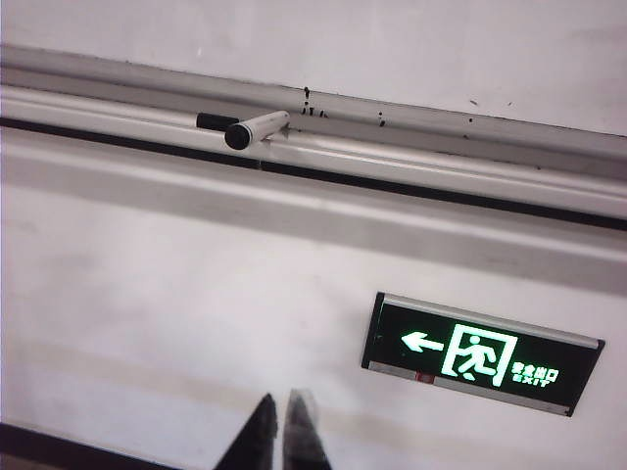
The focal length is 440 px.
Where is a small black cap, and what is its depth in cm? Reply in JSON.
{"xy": [236, 136], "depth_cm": 27.0}
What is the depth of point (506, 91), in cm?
34.4
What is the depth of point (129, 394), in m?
0.540
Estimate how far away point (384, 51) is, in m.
0.346
